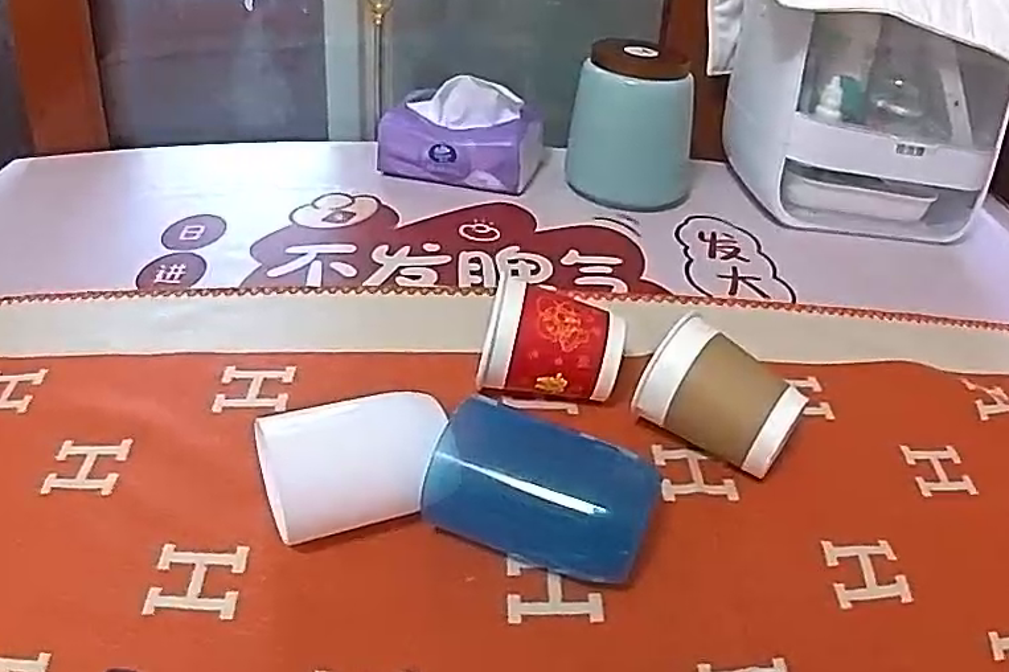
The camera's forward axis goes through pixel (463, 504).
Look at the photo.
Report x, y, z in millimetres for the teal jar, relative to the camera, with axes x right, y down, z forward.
(155, -285, 628)
